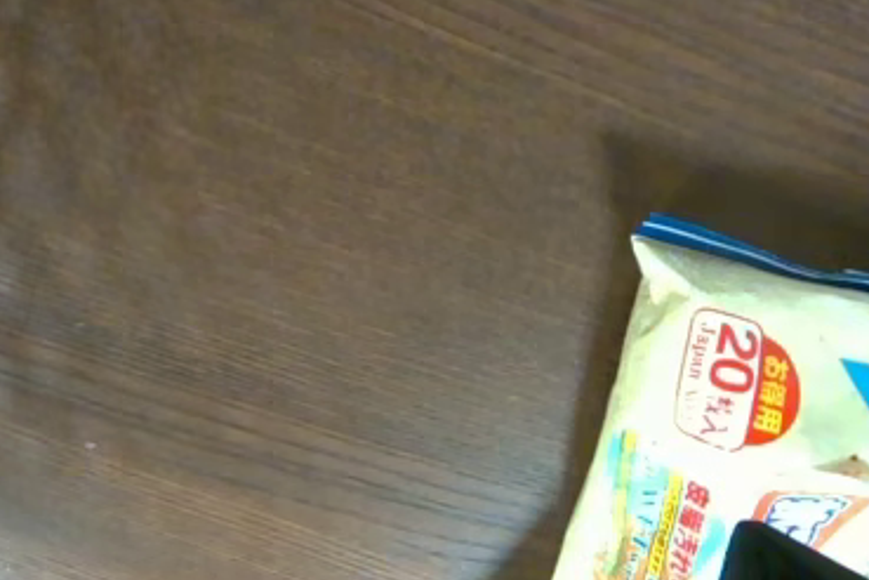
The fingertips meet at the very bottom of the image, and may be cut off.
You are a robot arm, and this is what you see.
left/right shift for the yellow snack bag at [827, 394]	5 inches right
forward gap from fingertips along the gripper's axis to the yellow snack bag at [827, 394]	4 inches
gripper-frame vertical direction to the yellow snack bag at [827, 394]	down
